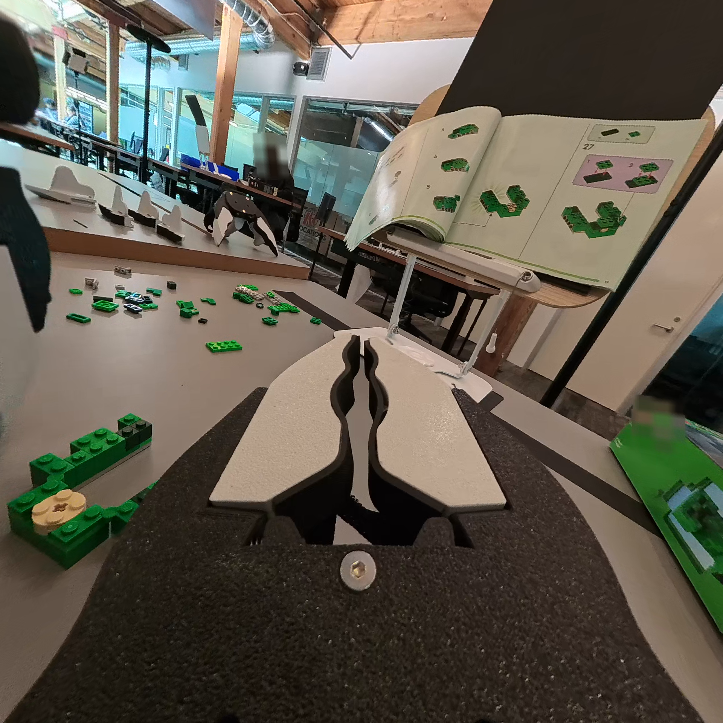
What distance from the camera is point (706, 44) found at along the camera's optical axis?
295mm

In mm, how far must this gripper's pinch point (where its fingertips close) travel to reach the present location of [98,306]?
313

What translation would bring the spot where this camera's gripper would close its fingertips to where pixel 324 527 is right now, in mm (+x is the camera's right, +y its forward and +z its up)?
(-21, 29, -104)

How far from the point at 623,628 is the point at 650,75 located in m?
0.501

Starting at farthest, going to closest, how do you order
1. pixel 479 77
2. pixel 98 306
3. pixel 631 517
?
1. pixel 479 77
2. pixel 98 306
3. pixel 631 517

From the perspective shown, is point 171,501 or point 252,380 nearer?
point 171,501

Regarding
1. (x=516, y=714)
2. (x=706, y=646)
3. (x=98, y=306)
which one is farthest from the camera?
(x=98, y=306)

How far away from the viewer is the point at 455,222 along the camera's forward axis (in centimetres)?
38.1

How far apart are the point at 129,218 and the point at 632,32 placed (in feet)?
2.402

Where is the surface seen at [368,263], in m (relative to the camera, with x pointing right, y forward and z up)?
(0.050, 2.050, 0.663)

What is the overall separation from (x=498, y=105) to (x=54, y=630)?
0.578 m

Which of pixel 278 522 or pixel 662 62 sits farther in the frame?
pixel 662 62

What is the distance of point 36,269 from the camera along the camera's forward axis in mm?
145

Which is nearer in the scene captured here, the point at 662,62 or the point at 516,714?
the point at 516,714

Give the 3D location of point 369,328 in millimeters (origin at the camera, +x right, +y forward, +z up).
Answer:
(14, 541, 59)

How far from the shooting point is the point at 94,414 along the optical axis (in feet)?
0.635

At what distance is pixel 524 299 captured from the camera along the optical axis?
7.251ft

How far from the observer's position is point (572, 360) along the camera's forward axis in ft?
4.205

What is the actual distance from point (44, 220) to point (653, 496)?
790 millimetres

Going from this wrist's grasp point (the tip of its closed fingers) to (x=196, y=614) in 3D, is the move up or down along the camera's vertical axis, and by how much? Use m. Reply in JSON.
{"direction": "down", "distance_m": 0.047}

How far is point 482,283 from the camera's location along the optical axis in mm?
2004

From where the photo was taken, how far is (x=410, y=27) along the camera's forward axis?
3.707 metres

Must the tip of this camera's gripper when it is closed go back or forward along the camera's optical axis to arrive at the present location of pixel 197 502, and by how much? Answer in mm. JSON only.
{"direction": "back", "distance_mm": 80}

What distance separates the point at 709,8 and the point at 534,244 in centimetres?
26.5

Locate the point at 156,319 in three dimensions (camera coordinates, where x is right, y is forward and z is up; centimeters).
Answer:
(-22.3, 33.0, 4.5)

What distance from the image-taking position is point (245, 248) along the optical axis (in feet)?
2.333

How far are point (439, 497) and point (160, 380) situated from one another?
0.822 ft
